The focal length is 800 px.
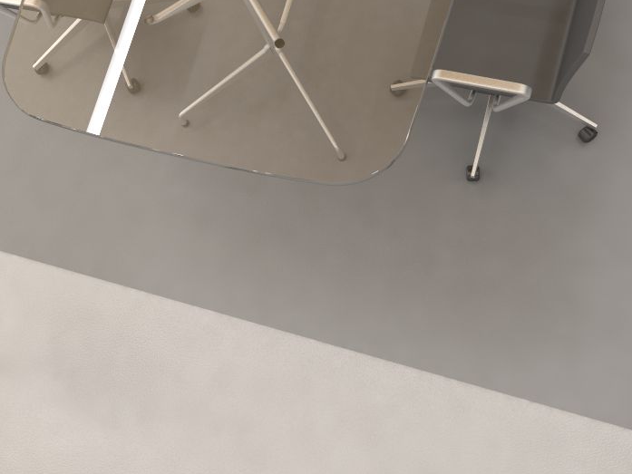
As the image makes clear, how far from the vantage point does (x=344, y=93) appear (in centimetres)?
227

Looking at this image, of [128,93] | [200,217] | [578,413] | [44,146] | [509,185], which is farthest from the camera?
[44,146]

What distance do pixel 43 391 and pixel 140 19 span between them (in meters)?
1.46

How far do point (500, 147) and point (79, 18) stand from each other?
1.50m

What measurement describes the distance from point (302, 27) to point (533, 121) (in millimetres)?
999

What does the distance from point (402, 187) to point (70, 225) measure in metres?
1.31

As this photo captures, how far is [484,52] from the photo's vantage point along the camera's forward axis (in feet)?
8.29

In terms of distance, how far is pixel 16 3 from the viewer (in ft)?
8.69

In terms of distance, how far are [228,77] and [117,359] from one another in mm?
1227

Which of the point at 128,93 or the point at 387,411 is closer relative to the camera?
the point at 128,93

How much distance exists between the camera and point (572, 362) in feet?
8.79

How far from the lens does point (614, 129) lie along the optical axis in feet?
9.25

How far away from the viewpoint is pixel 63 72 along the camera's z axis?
246 centimetres

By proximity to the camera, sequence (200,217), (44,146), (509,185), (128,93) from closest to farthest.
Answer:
(128,93), (509,185), (200,217), (44,146)

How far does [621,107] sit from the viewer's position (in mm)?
2832

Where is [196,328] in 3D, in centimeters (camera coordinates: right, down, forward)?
(-44, 34, 296)

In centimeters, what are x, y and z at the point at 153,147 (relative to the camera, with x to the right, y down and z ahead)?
(-48, -26, 235)

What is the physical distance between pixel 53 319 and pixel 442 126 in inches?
64.8

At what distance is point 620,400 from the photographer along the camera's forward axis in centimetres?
263

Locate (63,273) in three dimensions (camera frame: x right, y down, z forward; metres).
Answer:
(-0.98, 0.14, 3.11)

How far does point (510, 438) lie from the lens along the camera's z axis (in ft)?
8.76

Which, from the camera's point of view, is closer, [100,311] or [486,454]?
[486,454]
